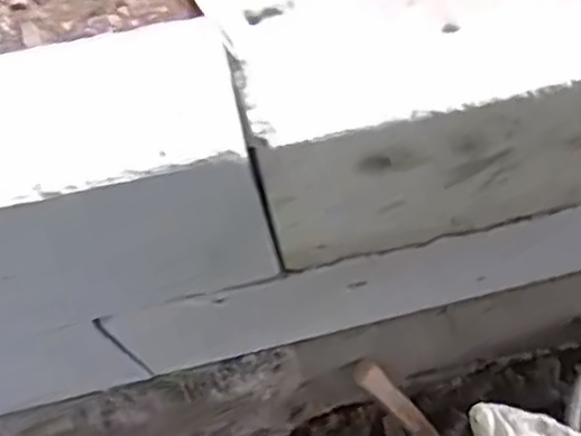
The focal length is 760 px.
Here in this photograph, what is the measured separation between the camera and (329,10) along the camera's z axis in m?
0.462

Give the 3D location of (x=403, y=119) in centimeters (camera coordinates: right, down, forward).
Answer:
(6.4, -5.5, 42.8)

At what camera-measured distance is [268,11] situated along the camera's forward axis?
18.20 inches

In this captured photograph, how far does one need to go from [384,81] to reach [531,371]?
2.634 ft

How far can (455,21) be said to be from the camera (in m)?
0.452

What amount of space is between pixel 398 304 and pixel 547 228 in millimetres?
439

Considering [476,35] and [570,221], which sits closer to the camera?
[476,35]

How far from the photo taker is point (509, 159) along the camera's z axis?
508 mm

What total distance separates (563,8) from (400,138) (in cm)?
12.6

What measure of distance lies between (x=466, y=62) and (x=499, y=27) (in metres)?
0.032

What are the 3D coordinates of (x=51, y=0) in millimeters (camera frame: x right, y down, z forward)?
(-422, -386, 1434)

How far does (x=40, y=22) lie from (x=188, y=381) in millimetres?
884

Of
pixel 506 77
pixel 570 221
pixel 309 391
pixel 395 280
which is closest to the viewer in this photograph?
pixel 506 77

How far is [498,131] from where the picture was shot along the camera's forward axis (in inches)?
18.32

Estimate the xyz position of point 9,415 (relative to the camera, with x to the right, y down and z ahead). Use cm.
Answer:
(-26.6, 18.9, 75.3)

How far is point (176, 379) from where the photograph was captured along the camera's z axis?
2.541ft

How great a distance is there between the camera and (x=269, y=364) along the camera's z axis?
78.7 centimetres

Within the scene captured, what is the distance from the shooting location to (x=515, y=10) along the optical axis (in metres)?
0.450

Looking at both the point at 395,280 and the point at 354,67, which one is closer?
the point at 354,67

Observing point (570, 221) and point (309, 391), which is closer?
point (309, 391)

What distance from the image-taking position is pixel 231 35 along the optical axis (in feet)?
1.506

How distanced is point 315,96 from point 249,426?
2.061 ft

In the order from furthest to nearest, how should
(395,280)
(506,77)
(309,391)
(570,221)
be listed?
(570,221) → (309,391) → (395,280) → (506,77)
